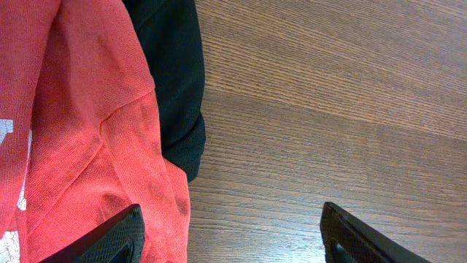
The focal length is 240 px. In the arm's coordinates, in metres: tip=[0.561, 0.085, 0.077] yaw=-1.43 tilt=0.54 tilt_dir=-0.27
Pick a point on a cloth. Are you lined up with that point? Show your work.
Cloth: pixel (78, 97)
Going straight down, the gripper lands at: (206, 180)
Offset right in the image ~ -0.073 m
Offset up in the image ~ 0.052 m
Image right, in the arm's axes = (cos(yaw), sin(yaw)) = (cos(-1.43), sin(-1.43)) = (0.140, -0.990)
Image up, in the arm's axes = (-sin(yaw), cos(yaw)) = (0.990, 0.140)
Move = offset right * image right + offset up * image up = -0.073 * (0.140, -0.990) + 0.052 * (0.990, 0.140) = (0.041, 0.080) m
Target = tip + move = (0.561, 0.085) + (0.041, 0.080) = (0.602, 0.165) m
Length of the move = sqrt(0.041**2 + 0.080**2) = 0.090 m
Lined up (within 0.02 m)? 0.090 >= 0.02, so no
